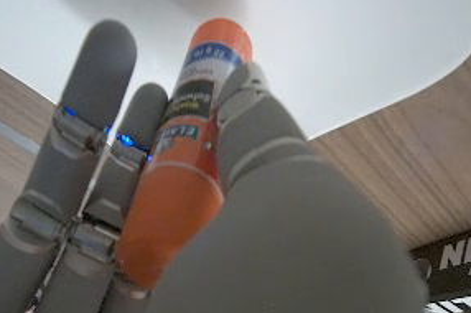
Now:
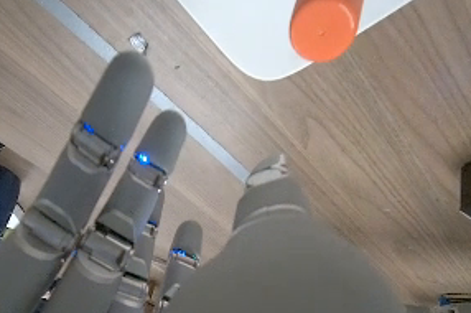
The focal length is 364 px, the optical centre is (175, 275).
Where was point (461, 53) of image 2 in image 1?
[371, 173]
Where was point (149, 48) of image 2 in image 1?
hidden
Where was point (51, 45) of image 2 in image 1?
out of view
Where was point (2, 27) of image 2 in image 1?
out of view
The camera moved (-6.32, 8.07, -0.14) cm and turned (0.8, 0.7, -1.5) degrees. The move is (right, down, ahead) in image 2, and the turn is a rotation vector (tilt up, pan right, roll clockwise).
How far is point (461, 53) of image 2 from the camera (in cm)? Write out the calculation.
Same point in image 1: (371, 173)
Lens distortion: small, but non-square pixels can throw off triangulation
Depth ≈ 24.0 cm
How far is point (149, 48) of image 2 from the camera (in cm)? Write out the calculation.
Same point in image 1: hidden, so can't triangulate
Depth ≈ 30.7 cm
